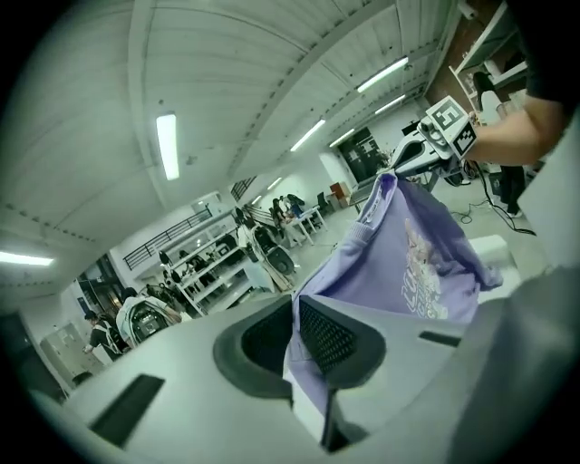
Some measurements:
Q: What depth does the camera see pixel (343, 105) at in cm? Just the number.
A: 277
Q: From the camera's point of view, which is nearer: pixel (323, 247) or pixel (401, 151)?
A: pixel (401, 151)
Q: Could you check which is nearer to the camera, pixel (231, 203) or pixel (259, 291)?
A: pixel (259, 291)
